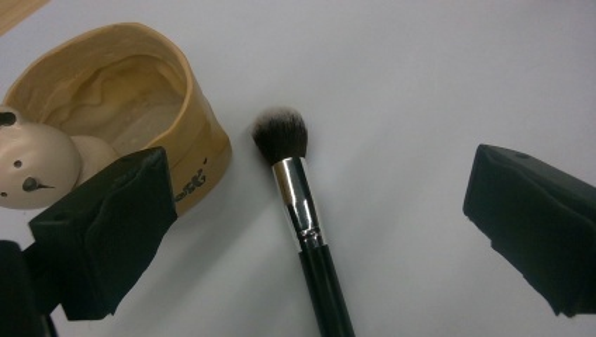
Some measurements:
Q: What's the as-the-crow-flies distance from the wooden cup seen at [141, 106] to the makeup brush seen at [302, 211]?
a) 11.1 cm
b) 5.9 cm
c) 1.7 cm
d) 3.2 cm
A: a
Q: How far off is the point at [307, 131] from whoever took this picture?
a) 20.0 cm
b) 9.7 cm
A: a
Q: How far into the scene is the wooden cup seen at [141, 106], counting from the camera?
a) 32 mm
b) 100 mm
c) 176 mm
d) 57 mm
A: c
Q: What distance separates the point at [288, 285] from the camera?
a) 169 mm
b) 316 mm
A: a
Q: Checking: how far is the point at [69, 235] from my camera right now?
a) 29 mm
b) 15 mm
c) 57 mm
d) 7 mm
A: c
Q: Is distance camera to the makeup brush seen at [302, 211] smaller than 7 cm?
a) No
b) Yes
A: a
